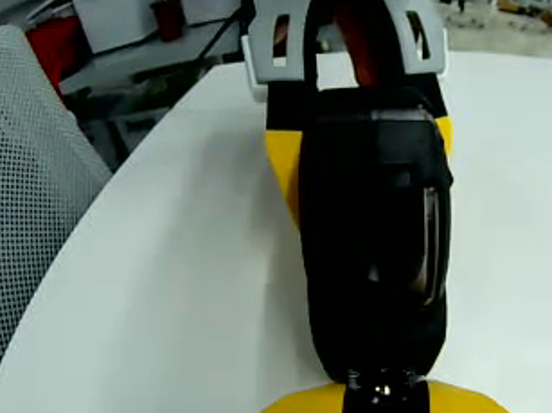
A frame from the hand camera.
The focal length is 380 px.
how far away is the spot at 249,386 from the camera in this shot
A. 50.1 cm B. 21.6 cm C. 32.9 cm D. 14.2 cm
D.
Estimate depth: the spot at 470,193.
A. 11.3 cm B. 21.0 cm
B.
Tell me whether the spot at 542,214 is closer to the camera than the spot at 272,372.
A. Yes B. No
B.
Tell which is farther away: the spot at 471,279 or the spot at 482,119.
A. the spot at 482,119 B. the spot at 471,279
A.
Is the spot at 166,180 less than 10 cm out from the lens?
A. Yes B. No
B.
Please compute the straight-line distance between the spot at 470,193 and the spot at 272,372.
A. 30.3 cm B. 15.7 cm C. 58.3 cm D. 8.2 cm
B.
